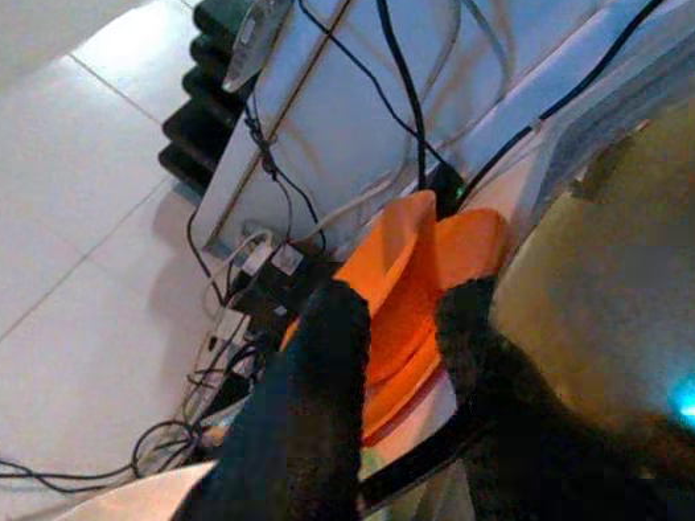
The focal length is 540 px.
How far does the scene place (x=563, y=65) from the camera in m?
0.407

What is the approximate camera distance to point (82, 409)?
75.7cm

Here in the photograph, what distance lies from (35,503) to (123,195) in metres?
0.464

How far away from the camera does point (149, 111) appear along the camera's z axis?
96.6cm

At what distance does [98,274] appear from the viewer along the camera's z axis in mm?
831

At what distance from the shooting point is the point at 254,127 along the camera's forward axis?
0.572 meters

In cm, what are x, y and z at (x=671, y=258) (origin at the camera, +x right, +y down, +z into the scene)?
(4.3, 0.0, 6.9)

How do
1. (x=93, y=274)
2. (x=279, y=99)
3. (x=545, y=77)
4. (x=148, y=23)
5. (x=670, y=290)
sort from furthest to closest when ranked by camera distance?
(x=148, y=23) > (x=93, y=274) > (x=279, y=99) > (x=545, y=77) > (x=670, y=290)

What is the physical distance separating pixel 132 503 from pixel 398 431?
192 millimetres

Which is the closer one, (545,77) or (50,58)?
(545,77)

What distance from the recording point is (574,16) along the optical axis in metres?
0.385

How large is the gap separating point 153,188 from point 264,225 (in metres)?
0.254

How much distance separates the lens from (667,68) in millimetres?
311

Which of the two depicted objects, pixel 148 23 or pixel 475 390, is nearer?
pixel 475 390

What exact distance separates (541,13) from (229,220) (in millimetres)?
559

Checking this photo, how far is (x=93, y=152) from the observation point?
0.896 m

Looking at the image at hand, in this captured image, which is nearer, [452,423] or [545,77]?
[452,423]

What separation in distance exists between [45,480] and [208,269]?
0.373 metres

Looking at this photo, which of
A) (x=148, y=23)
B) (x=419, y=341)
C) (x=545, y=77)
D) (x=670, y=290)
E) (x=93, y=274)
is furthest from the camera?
(x=148, y=23)

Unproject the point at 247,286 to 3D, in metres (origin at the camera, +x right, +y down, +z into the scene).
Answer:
(-0.135, 0.035, 0.728)

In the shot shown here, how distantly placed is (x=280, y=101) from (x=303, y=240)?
234 mm

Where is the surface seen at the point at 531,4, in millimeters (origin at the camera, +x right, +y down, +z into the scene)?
(138, -192, 390)

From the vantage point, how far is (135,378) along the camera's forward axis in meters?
0.800
